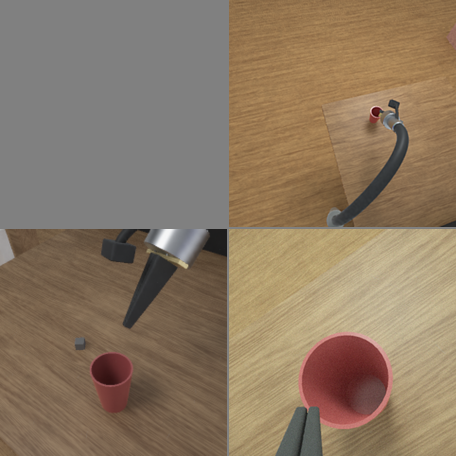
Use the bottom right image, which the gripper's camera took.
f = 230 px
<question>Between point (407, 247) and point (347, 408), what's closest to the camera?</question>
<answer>Point (347, 408).</answer>
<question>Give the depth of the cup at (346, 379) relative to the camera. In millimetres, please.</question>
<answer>271 mm.</answer>
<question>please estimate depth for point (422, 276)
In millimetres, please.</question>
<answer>310 mm.</answer>
